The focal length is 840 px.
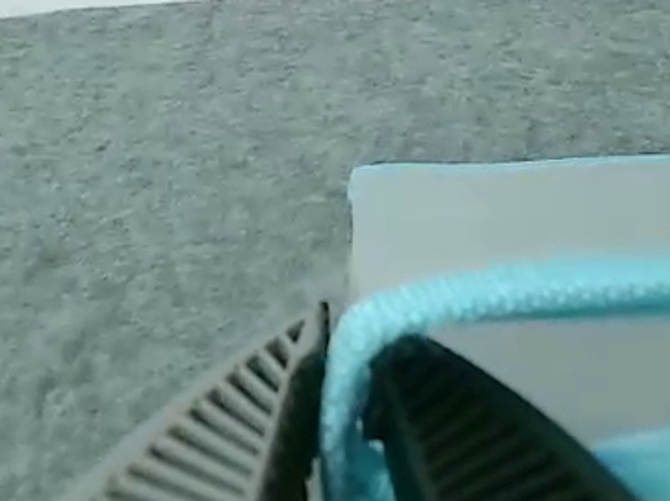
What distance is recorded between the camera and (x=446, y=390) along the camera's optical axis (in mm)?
111

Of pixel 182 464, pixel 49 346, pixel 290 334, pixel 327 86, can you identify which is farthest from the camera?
pixel 327 86

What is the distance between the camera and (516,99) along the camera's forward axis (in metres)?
0.33

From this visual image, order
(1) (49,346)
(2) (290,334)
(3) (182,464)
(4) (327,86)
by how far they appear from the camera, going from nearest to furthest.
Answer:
(3) (182,464) → (2) (290,334) → (1) (49,346) → (4) (327,86)

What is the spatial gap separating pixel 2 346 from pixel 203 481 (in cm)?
20.9

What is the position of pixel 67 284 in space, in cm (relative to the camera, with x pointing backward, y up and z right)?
(-29.7, -1.1, -9.0)

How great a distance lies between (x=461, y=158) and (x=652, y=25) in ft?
0.40

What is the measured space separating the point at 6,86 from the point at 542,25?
241mm

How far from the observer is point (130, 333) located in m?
0.28

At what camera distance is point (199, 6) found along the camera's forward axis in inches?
16.34

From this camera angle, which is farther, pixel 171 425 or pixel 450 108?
pixel 450 108

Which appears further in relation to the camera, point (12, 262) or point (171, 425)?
point (12, 262)

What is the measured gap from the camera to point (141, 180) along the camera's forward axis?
33.0 centimetres

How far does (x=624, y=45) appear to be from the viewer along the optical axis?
35.0cm

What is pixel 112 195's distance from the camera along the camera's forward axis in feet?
1.07

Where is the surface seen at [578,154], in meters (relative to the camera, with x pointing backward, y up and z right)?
(-0.310, 0.036, 0.093)

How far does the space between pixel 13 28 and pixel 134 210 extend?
0.16 metres

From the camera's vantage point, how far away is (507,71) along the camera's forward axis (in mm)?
348

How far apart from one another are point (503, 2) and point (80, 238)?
217 millimetres

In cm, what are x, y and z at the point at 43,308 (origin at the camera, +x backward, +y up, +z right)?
(-29.1, -1.9, -9.5)

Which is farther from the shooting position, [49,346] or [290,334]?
[49,346]

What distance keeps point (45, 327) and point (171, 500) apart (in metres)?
0.21

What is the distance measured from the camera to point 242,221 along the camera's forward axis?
30.7cm
